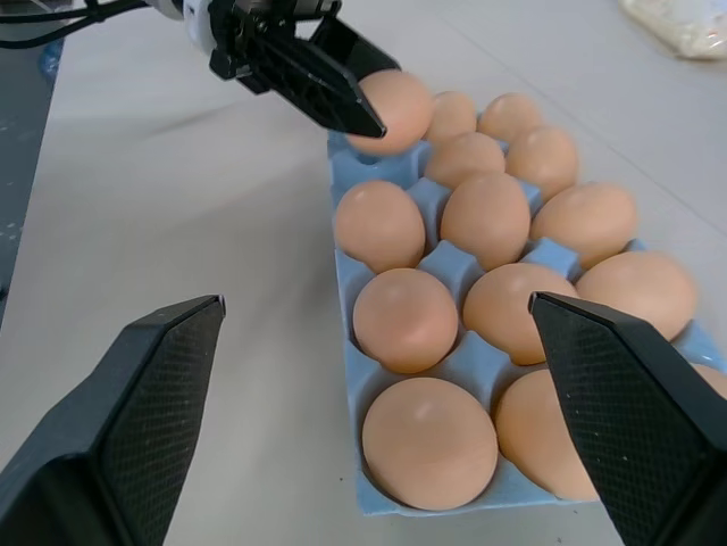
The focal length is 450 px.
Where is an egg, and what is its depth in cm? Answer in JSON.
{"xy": [427, 435], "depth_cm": 13.1}
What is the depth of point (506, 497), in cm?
12.8
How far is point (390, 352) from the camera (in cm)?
15.6
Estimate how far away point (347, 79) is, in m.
0.19
